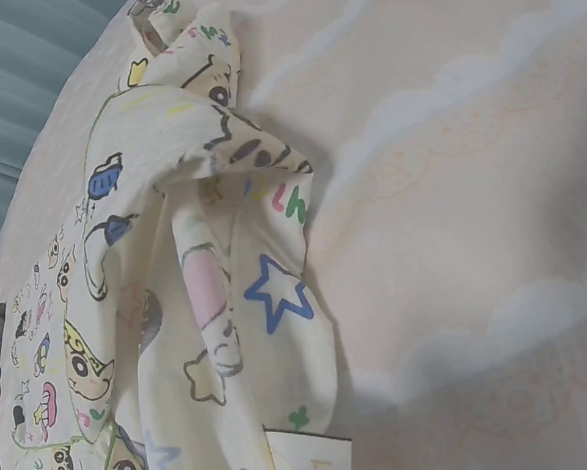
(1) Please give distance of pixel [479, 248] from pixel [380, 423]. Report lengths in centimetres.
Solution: about 5.7 cm
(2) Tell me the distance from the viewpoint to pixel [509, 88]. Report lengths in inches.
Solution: about 3.5 in
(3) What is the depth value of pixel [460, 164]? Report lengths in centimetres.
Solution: about 9.3 cm
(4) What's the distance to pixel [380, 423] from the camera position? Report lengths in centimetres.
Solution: about 7.9 cm
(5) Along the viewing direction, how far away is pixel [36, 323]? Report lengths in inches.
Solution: about 11.5 in
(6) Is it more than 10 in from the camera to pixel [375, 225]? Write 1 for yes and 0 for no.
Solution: 0
